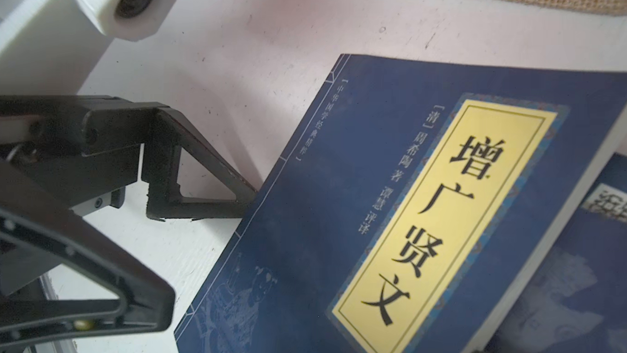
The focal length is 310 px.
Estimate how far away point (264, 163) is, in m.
0.20
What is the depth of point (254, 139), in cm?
20.5
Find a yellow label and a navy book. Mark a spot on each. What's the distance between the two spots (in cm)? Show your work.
Yellow label: pixel (491, 139), depth ≈ 10.2 cm
Navy book: pixel (436, 170), depth ≈ 11.1 cm
Offset in the image plane ≈ 1.6 cm
Depth offset = 11.1 - 10.2 = 0.9 cm
Distance = √(offset in the image plane² + depth offset²) = √(1.6² + 0.9²) = 1.8 cm
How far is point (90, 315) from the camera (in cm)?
9.9
